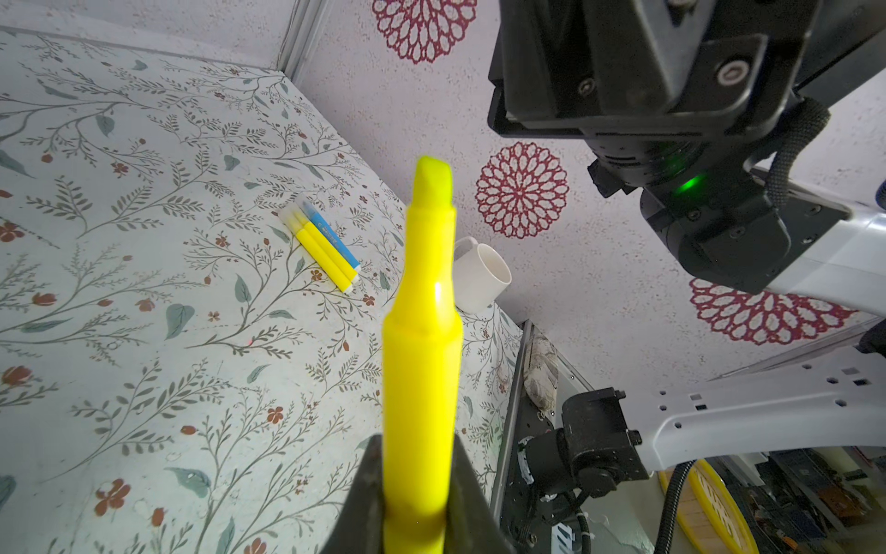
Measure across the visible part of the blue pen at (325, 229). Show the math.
Actual size ≈ 13.0 cm
Opposite edges: (298, 196), (358, 270)
Size in the image = √((358 - 298)² + (270 - 196)²) = 95 px
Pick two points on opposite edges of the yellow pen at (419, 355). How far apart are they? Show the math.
Actual size ≈ 1.5 cm
Opposite edges: (382, 355), (460, 355)
Size in the image = 460 - 382 = 78 px
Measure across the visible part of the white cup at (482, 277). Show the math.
Actual size ≈ 11.3 cm
Opposite edges: (482, 243), (482, 310)
Size in the image = 310 - 243 = 67 px
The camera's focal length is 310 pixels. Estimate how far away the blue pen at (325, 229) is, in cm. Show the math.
Distance = focal length · actual size / size in the image = 310 · 13.0 / 95 = 42.4 cm
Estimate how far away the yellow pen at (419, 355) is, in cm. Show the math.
Distance = focal length · actual size / size in the image = 310 · 1.5 / 78 = 6.0 cm
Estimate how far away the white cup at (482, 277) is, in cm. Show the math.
Distance = focal length · actual size / size in the image = 310 · 11.3 / 67 = 52.3 cm
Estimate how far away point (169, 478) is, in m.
0.207
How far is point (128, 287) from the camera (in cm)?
25.3
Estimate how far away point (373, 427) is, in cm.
31.3
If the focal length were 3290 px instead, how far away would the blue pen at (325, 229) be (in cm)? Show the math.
Distance = focal length · actual size / size in the image = 3290 · 13.0 / 95 = 450.2 cm
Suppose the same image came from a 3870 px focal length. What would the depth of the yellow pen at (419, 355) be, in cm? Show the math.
Distance = focal length · actual size / size in the image = 3870 · 1.5 / 78 = 74.4 cm
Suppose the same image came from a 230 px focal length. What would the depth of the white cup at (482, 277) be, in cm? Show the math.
Distance = focal length · actual size / size in the image = 230 · 11.3 / 67 = 38.8 cm
